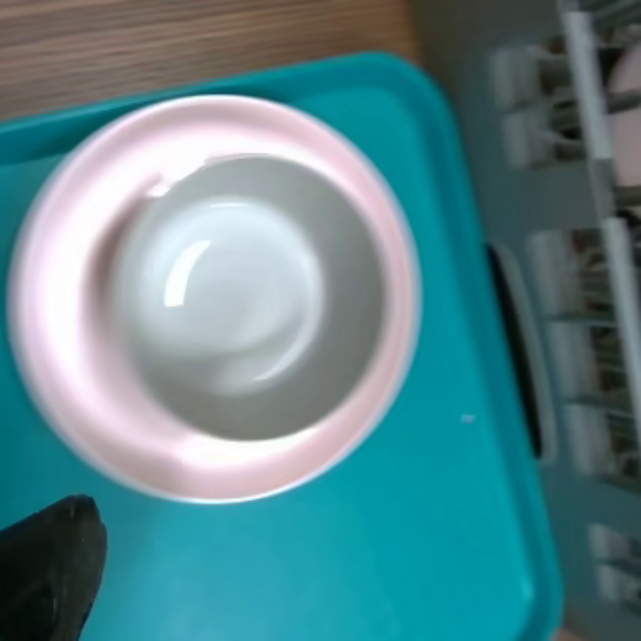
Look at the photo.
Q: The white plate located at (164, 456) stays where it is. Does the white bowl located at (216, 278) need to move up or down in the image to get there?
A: down
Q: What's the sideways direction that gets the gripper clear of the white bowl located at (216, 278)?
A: right
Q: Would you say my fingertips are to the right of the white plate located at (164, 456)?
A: yes
